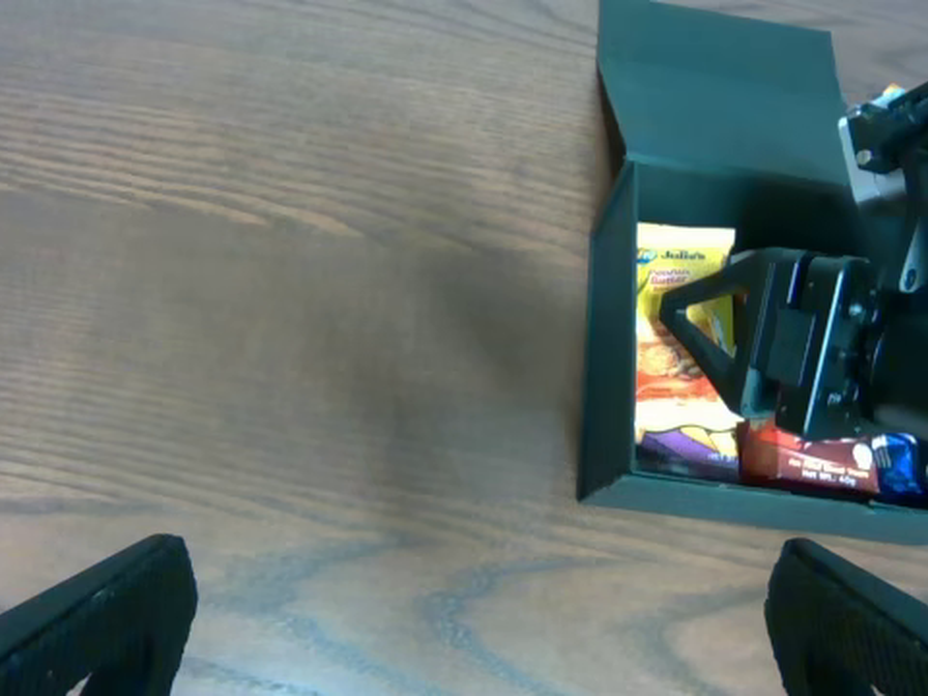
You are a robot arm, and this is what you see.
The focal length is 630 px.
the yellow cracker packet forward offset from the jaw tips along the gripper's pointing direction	21.9 centimeters.
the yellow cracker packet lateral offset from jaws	Right 11.3 centimeters.
